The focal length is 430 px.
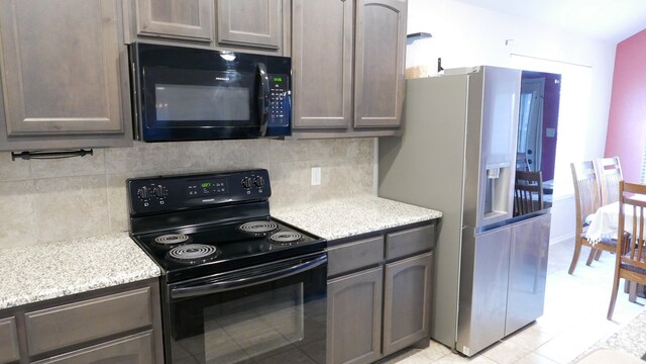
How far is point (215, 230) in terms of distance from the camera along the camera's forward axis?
2154 millimetres

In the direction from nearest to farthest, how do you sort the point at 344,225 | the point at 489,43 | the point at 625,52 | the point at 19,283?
the point at 19,283 < the point at 344,225 < the point at 489,43 < the point at 625,52

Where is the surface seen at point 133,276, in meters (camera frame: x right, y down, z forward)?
(-0.68, 0.34, 1.54)

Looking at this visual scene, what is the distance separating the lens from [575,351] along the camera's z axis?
8.67ft

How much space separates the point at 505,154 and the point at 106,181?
2.12m

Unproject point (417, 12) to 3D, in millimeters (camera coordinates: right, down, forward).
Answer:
(664, -1189, 3035)

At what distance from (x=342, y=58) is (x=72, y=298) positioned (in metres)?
1.67

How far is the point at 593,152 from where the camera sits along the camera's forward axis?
5039 mm

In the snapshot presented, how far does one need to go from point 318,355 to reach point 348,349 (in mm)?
266

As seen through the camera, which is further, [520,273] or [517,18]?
[517,18]

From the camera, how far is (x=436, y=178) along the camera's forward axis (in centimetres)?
256

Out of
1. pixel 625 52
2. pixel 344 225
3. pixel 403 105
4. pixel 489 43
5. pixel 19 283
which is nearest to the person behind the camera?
pixel 19 283

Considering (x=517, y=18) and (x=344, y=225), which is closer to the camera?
(x=344, y=225)

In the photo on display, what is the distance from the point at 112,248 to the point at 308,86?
1.19 meters

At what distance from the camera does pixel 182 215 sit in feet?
6.96

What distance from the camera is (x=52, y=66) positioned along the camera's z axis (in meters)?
1.58

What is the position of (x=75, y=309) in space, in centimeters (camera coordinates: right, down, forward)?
(-84, 43, 146)

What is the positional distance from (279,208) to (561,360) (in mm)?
1889

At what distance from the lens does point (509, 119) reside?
97.1 inches

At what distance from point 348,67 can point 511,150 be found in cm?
107

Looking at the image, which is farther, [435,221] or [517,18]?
[517,18]

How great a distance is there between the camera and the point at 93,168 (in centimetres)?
197

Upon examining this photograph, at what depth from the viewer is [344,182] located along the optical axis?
286 centimetres
